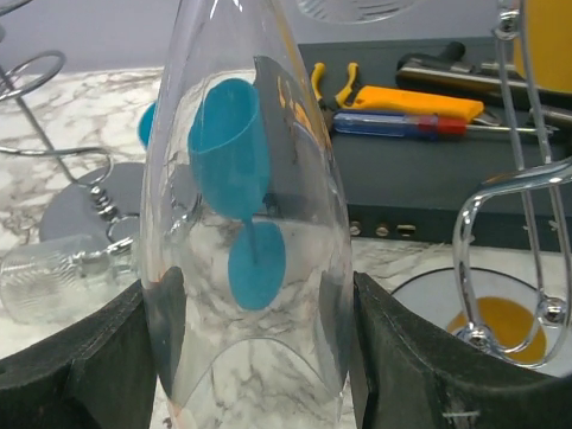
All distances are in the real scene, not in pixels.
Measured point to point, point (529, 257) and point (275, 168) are 35.0 centimeters apart.
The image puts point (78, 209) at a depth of 48.0 centimeters.
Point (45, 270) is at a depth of 37.0 centimeters.
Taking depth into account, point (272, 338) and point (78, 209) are 43.1 centimeters apart.
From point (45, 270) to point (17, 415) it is 34.5 centimeters.
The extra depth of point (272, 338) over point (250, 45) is 2.1 centimeters.
